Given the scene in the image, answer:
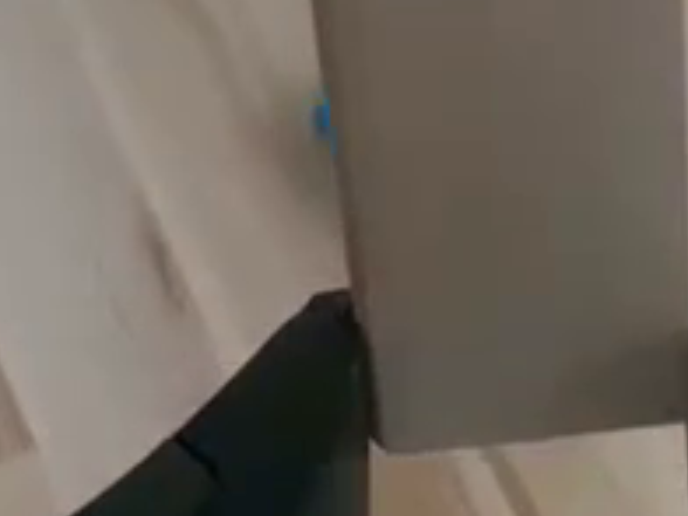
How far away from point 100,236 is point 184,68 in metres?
0.05

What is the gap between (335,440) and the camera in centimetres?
8.5

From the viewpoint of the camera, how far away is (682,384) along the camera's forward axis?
0.10 m

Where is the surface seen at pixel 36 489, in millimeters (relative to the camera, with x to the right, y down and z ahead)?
(-66, 50, 258)

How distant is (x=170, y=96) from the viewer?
0.28 metres

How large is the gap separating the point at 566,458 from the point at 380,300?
0.616ft

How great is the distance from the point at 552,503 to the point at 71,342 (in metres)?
0.12

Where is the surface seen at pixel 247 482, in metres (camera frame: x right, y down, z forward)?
(-0.006, 0.014, 0.072)

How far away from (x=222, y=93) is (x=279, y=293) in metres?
0.05

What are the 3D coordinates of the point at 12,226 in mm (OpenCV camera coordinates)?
(-76, -8, 267)

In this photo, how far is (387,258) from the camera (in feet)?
0.31

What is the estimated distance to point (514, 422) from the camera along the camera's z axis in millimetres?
99

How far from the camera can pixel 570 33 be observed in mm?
86

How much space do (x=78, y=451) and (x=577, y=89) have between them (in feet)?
0.64

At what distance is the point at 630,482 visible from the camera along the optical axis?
0.892 ft

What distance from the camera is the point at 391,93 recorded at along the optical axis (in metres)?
0.09

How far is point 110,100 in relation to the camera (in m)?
0.28
